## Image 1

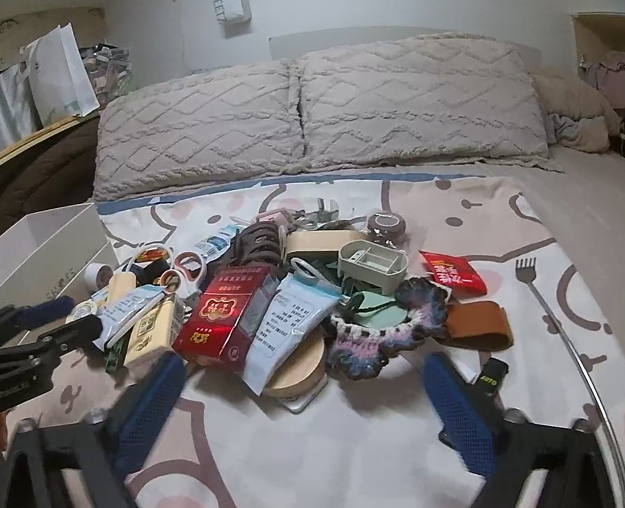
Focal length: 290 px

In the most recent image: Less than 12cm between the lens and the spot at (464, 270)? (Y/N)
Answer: N
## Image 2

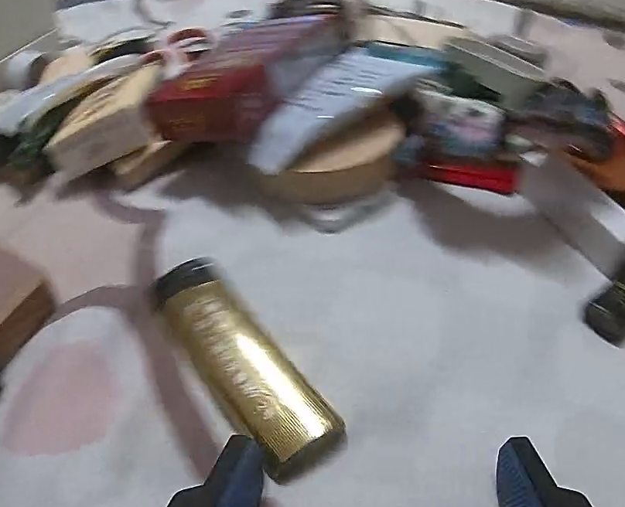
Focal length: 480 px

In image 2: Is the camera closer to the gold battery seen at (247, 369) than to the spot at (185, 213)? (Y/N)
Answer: Y
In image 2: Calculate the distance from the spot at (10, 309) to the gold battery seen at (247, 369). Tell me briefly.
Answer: Around 9.6cm.
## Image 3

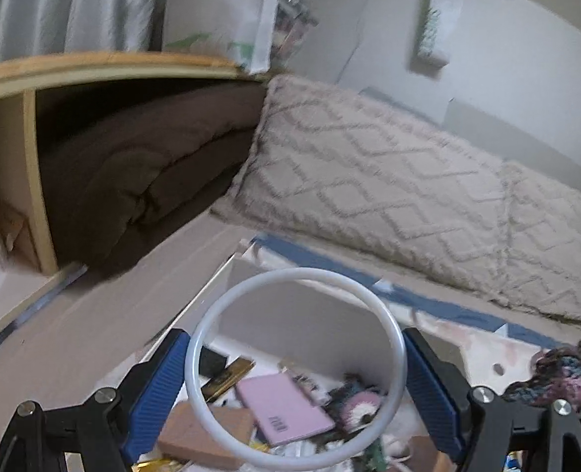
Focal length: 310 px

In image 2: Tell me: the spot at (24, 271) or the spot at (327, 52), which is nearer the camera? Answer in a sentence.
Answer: The nearer one is the spot at (24, 271).
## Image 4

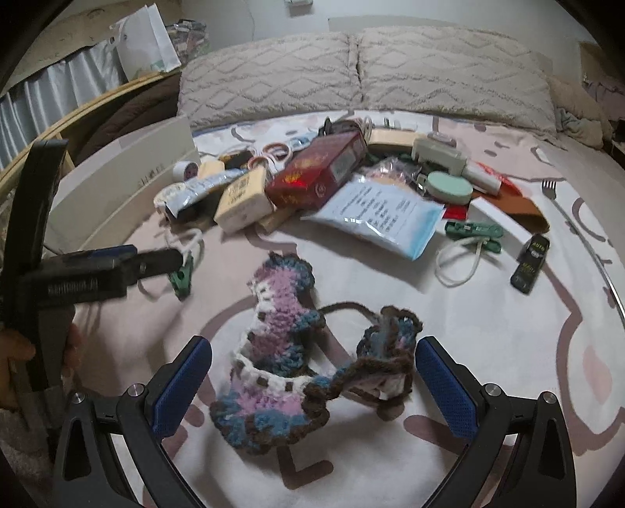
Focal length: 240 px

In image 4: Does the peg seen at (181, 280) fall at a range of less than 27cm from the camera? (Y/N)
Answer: Y
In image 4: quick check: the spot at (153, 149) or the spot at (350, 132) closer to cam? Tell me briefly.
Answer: Closer: the spot at (350, 132)
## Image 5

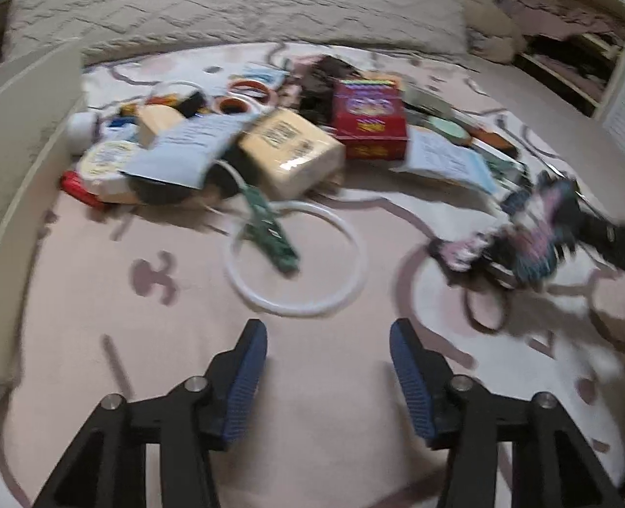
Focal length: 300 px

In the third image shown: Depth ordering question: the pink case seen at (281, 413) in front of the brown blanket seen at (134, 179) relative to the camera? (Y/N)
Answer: Y
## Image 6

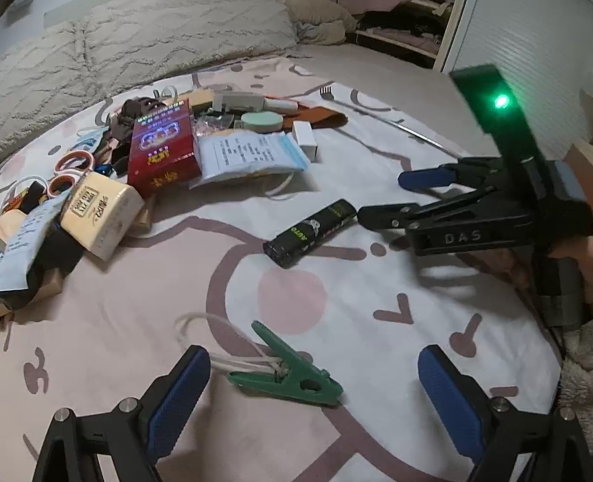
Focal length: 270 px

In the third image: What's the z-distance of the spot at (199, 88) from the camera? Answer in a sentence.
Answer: It's about 54.6cm away.
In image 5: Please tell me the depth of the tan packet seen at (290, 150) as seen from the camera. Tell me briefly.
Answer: Depth: 19.1cm.
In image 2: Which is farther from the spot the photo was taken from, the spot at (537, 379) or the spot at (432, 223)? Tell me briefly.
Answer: The spot at (432, 223), I'd say.
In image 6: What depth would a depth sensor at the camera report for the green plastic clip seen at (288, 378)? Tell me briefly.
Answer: Roughly 10.9cm.
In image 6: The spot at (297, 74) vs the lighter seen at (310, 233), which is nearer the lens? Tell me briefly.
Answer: The lighter seen at (310, 233), it seems.
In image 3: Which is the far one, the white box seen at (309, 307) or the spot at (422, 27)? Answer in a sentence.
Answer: The spot at (422, 27) is the more distant one.
